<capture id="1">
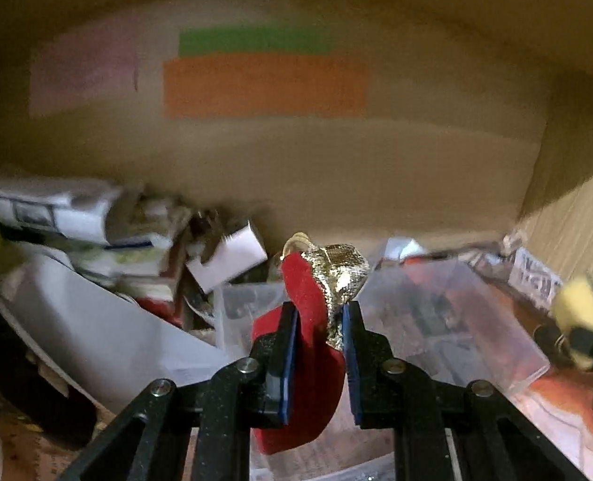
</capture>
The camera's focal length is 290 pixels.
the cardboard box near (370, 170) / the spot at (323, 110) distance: 0.091m
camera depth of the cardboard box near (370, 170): 0.315m
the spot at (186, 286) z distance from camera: 0.266m
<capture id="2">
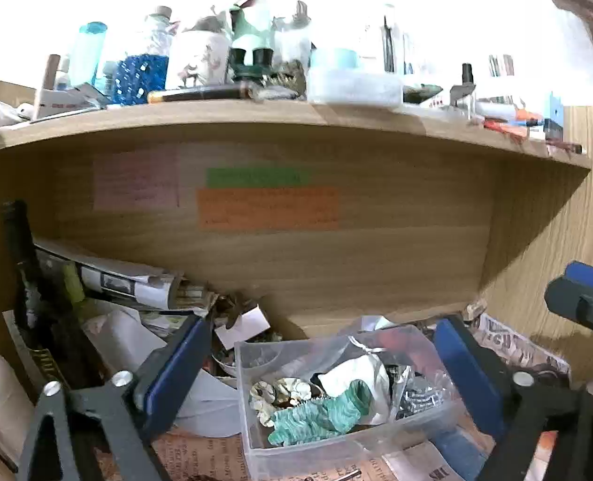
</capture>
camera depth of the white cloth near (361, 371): 0.283m
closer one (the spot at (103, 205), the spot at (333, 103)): The spot at (333, 103)
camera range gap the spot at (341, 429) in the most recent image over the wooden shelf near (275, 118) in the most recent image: 0.049m
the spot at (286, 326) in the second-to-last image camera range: 0.103m
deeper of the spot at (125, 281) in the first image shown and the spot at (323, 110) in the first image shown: The spot at (323, 110) in the first image shown
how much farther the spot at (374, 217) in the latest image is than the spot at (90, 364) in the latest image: 0.219m
